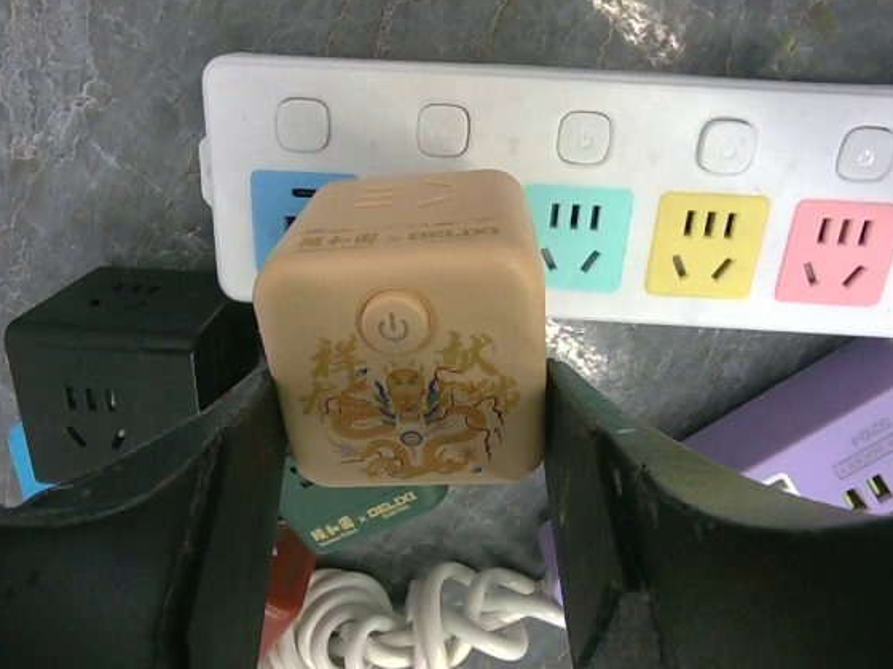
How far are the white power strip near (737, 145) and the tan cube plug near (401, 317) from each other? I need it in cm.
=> 12.5 cm
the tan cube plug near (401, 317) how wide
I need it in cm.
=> 5.5 cm
